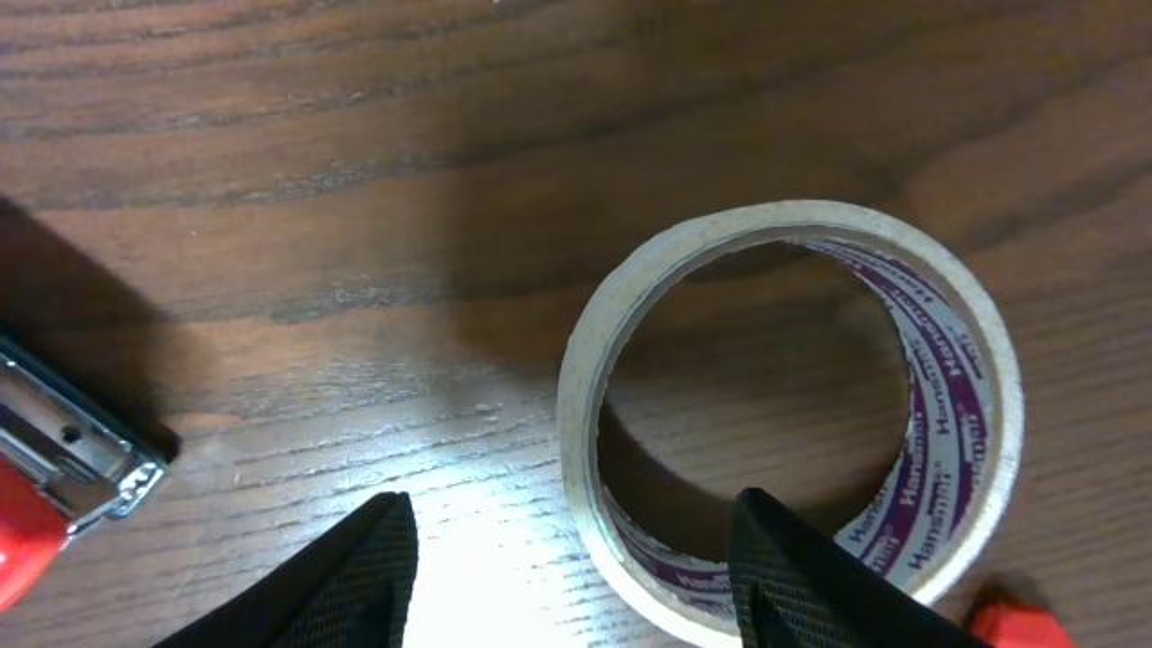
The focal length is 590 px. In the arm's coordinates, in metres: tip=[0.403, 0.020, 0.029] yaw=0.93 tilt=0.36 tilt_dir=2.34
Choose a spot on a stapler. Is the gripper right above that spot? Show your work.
Stapler: at (81, 468)
Going straight down, the gripper lands at: (565, 501)
Error right in the picture ≈ -0.099 m
Error up in the picture ≈ 0.002 m
Picture right, in the arm's axes = (cos(yaw), sin(yaw)) = (cos(0.93), sin(0.93)) = (0.598, 0.802)
Picture up, in the arm's axes = (-sin(yaw), cos(yaw)) = (-0.802, 0.598)
Move = error right * picture right + error up * picture up = -0.099 * (0.598, 0.802) + 0.002 * (-0.802, 0.598) = (-0.061, -0.078) m
Target = tip + move = (0.403, 0.020) + (-0.061, -0.078) = (0.342, -0.058) m
Length of the move = sqrt((-0.061)^2 + (-0.078)^2) = 0.099 m
Lined up (within 0.02 m)? 0.099 >= 0.02, so no
